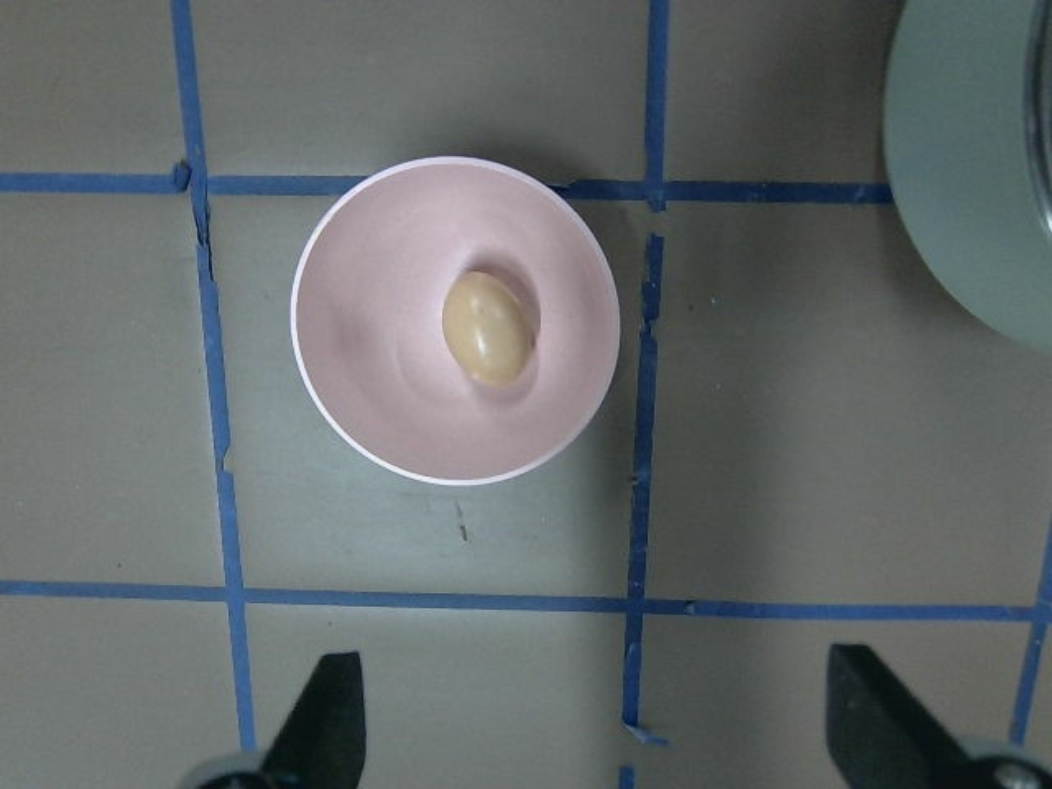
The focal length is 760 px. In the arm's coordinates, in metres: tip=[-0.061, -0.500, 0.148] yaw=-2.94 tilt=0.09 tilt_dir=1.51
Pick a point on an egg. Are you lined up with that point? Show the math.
Egg: pixel (487, 332)
Going straight down, the gripper lands at: (569, 434)
Gap right in the image ≈ -0.035 m
Gap up in the image ≈ 0.051 m
Image right, in the arm's axes = (cos(yaw), sin(yaw)) = (cos(-2.94), sin(-2.94)) = (-0.980, -0.200)
Image up, in the arm's axes = (-sin(yaw), cos(yaw)) = (0.200, -0.980)
Move = gap right × image right + gap up × image up = -0.035 × (-0.980, -0.200) + 0.051 × (0.200, -0.980) = (0.045, -0.043) m
Target = tip + move = (-0.061, -0.500) + (0.045, -0.043) = (-0.016, -0.543) m
Length of the move = √(0.045² + (-0.043)²) = 0.062 m
Lined up (within 0.02 m)? 0.062 ≥ 0.02, so no
